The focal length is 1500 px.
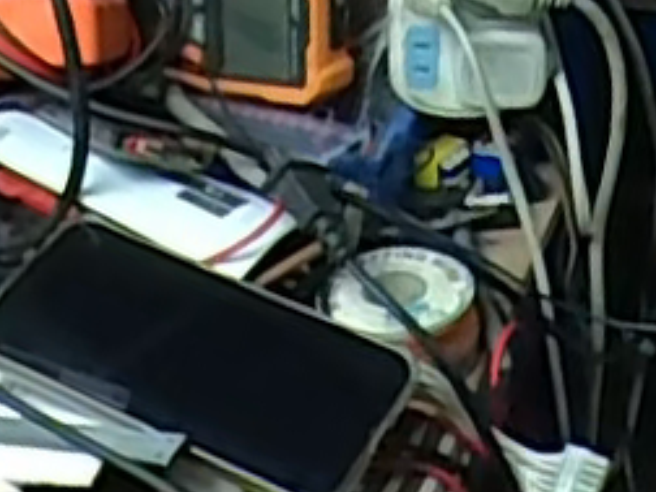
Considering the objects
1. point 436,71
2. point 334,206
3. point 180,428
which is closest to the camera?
point 180,428

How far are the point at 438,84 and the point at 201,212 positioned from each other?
0.142m

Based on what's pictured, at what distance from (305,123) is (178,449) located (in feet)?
0.689

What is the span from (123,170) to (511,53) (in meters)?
0.187

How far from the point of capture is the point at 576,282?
78.0cm

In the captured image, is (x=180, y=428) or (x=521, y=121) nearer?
(x=180, y=428)

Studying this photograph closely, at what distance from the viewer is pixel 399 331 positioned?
1.998 feet

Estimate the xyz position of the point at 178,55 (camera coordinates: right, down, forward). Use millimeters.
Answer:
(-71, -91, 722)

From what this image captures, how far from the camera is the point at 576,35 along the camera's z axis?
68.4 centimetres

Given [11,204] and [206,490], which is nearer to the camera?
[206,490]

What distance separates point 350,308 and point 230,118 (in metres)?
0.127

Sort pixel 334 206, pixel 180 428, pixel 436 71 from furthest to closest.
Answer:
pixel 436 71 → pixel 334 206 → pixel 180 428

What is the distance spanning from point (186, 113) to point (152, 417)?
0.190 metres

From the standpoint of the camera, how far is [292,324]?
58.6cm

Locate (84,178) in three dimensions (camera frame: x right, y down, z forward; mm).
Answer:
(-99, -28, 624)

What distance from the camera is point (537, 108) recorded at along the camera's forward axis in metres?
0.726

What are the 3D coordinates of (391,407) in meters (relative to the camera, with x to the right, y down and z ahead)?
(0.024, 0.060, 0.558)

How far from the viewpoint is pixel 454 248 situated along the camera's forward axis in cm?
69.0

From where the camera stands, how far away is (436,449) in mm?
612

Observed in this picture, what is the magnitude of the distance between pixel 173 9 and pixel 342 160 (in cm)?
11.7

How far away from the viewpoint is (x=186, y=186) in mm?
652

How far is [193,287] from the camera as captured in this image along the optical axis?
0.608m

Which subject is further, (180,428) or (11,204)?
(11,204)
